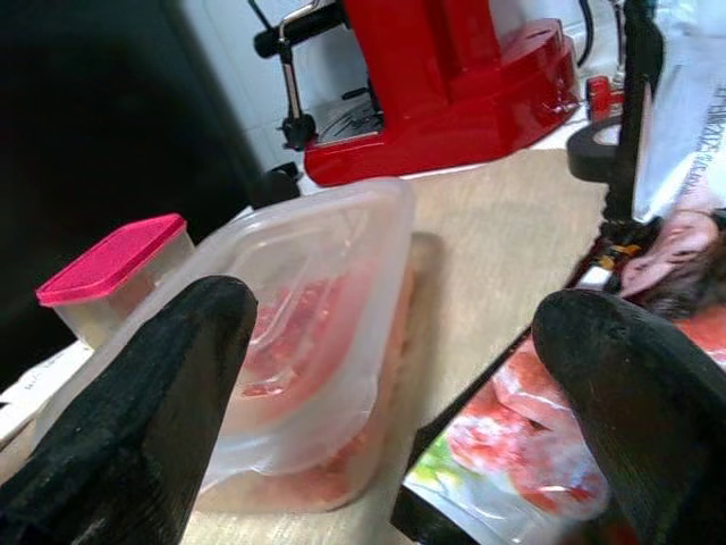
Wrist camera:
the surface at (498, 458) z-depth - 111 mm
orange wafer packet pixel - orange wafer packet not found
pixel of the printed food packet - (511, 436)
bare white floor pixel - not in frame
